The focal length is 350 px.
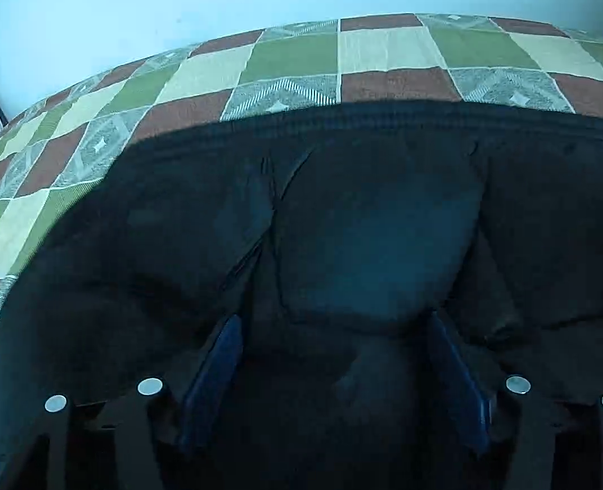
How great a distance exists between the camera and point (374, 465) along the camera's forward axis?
0.086 metres

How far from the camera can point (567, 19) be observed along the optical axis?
31.8cm

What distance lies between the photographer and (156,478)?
0.046 m

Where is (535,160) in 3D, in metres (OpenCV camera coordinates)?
(0.111, -0.041, 0.138)

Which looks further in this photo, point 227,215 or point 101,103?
point 101,103

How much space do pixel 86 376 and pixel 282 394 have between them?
73 mm

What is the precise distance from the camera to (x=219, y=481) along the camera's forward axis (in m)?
0.085

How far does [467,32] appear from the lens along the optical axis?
321mm

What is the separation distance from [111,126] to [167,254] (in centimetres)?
29.1

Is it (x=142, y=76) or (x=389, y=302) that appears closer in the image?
(x=389, y=302)

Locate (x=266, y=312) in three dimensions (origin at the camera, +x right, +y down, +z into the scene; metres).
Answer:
(-0.013, 0.024, 0.123)

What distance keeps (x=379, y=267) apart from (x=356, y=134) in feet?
0.235

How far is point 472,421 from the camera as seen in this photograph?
0.218ft

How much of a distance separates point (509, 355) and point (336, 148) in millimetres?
111

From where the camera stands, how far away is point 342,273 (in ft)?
0.397

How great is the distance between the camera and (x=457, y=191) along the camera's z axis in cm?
12.9

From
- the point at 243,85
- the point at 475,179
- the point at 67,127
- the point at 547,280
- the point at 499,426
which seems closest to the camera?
the point at 499,426

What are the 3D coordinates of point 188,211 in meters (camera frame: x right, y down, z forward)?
(-0.050, -0.014, 0.149)

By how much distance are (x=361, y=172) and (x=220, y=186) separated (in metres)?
0.063

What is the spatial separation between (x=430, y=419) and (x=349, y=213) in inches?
3.10

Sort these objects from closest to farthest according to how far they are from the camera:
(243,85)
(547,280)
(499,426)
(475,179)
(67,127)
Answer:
(499,426) → (547,280) → (475,179) → (243,85) → (67,127)

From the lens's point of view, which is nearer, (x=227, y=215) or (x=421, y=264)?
(x=421, y=264)

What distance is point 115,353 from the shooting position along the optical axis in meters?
0.114
